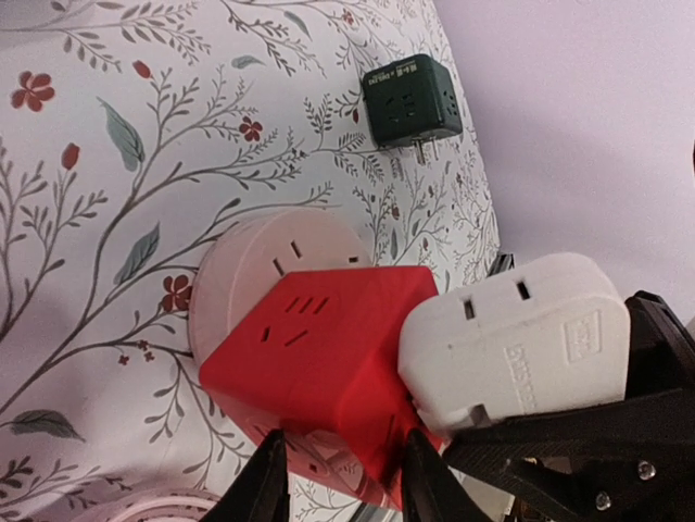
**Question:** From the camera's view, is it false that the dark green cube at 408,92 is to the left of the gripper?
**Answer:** Yes

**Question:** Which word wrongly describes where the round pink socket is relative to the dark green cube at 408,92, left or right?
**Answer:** Right

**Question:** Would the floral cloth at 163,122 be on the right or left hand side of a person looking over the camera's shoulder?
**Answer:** Left

